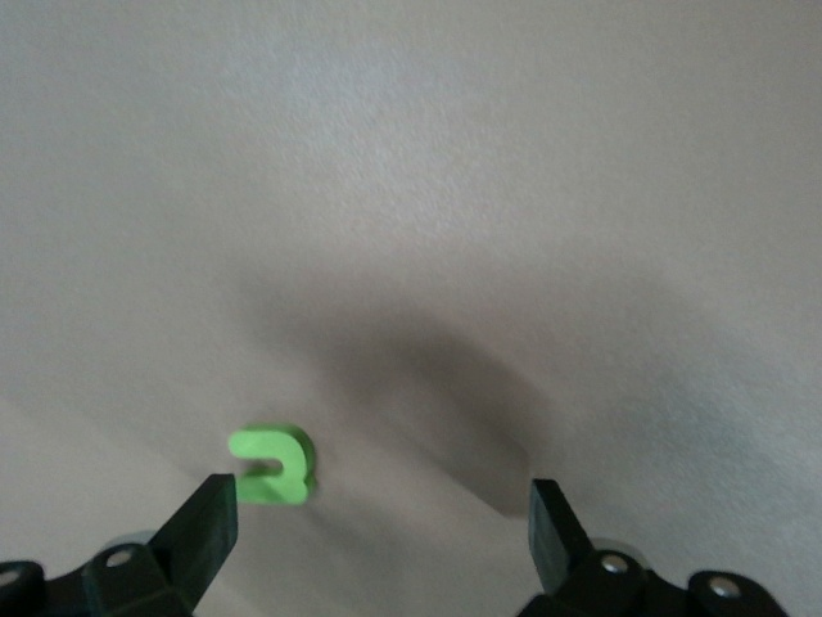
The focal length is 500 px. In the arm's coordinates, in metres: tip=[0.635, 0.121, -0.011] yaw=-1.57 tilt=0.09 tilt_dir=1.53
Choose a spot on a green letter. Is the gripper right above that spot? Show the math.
Green letter: at (299, 464)
Where the gripper would land: (383, 502)
Offset right in the picture ≈ -0.024 m
Offset up in the picture ≈ 0.017 m
Picture right, in the arm's axes = (cos(yaw), sin(yaw)) = (cos(-1.57), sin(-1.57)) = (0.001, -1.000)
Picture up, in the arm's axes = (-sin(yaw), cos(yaw)) = (1.000, 0.001)
Move = offset right × picture right + offset up × picture up = -0.024 × (0.001, -1.000) + 0.017 × (1.000, 0.001) = (0.017, 0.024) m
New position = tip + move = (0.635, 0.121) + (0.017, 0.024) = (0.652, 0.145) m
Distance to move = √(0.017² + 0.024²) = 0.029 m
Lined up (within 0.02 m)? 0.029 ≥ 0.02, so no
